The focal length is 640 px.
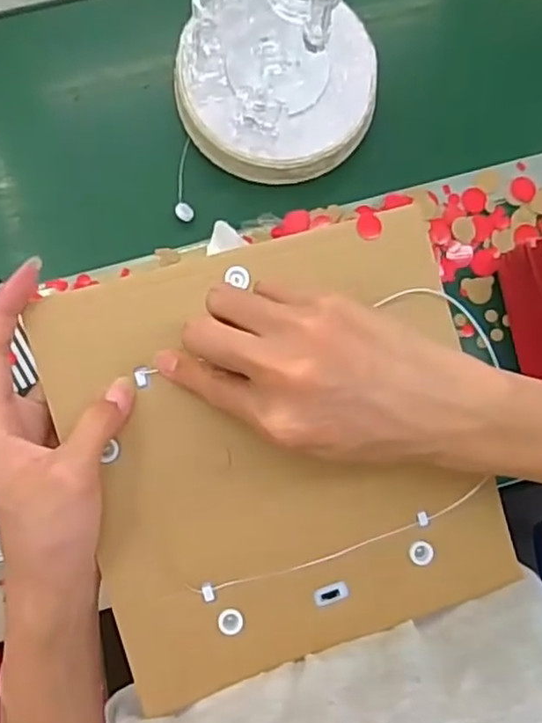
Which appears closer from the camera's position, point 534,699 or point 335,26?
point 534,699

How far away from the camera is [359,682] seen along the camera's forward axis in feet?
0.90

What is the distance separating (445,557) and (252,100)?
18.77 inches

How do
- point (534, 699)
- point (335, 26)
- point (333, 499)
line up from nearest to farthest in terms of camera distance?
point (534, 699)
point (333, 499)
point (335, 26)

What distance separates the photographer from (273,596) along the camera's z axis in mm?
331

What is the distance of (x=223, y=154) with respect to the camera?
0.71m

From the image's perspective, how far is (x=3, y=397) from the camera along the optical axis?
30.8 cm

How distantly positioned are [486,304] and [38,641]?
0.58 m

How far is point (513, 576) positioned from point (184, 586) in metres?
0.18

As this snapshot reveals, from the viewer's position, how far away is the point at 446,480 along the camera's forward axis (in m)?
0.35

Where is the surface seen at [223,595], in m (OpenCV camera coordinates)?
(-0.025, 0.125, 0.326)

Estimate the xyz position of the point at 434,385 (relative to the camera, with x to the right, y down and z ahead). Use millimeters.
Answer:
(70, 12, 276)

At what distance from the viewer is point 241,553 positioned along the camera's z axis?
331mm

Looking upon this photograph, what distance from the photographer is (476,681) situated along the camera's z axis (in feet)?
0.83

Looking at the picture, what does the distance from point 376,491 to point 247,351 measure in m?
0.13

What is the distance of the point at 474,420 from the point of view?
0.923ft

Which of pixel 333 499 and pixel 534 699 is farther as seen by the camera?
pixel 333 499

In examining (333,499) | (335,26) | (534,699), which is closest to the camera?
(534,699)

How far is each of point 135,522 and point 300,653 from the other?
113 millimetres

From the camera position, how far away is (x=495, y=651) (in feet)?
0.90

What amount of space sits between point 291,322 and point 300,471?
0.10 m

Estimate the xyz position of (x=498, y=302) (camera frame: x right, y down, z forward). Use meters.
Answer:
(0.250, -0.059, 0.714)
